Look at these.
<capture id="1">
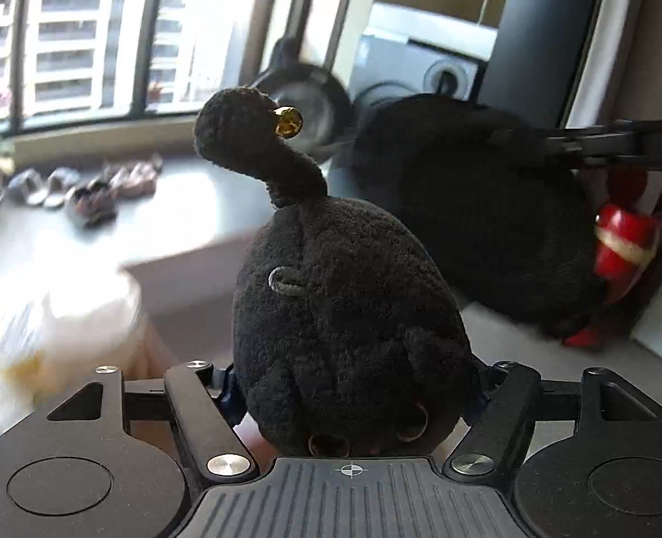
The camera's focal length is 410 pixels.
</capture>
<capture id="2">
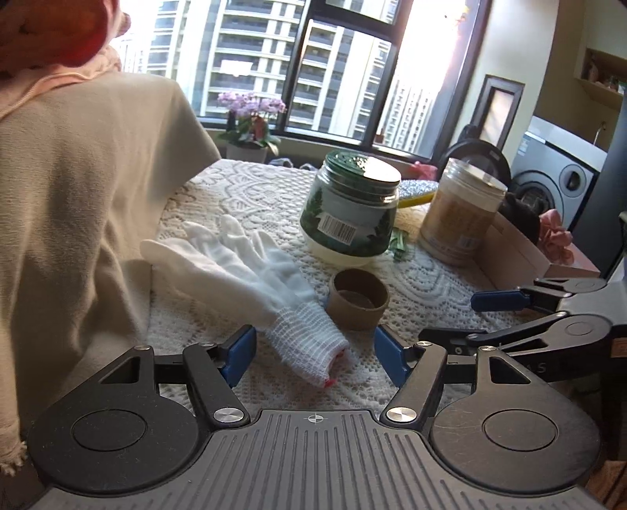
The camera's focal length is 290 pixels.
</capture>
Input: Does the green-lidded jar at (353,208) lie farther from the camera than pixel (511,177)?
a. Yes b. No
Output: b. No
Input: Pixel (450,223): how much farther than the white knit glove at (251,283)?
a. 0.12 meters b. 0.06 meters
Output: a. 0.12 meters
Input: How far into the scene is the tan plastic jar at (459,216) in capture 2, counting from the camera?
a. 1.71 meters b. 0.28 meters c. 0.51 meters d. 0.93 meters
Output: b. 0.28 meters
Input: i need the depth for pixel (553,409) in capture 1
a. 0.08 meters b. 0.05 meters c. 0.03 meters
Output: a. 0.08 meters
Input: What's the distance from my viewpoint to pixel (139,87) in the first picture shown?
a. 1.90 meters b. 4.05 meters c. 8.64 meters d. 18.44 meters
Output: a. 1.90 meters
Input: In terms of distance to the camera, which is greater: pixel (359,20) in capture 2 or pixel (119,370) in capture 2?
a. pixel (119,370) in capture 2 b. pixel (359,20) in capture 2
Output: b. pixel (359,20) in capture 2
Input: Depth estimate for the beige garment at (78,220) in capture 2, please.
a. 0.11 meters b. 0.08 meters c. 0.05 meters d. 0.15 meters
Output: a. 0.11 meters
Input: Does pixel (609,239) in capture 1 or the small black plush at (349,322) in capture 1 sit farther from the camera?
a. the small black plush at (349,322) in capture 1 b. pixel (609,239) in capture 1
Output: b. pixel (609,239) in capture 1
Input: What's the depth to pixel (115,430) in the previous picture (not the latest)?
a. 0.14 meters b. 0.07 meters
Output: b. 0.07 meters
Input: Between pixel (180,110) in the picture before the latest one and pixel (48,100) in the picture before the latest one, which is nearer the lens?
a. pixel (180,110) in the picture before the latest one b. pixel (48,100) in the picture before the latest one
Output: b. pixel (48,100) in the picture before the latest one
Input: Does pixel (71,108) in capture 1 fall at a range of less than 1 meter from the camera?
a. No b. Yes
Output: a. No
